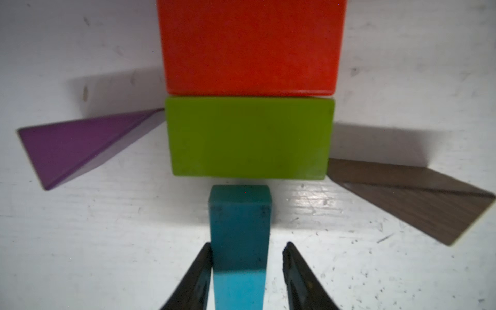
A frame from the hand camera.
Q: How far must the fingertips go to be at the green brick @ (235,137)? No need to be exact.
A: approx. 6 centimeters
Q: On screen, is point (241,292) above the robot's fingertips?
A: no
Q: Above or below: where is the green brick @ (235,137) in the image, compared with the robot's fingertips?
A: above
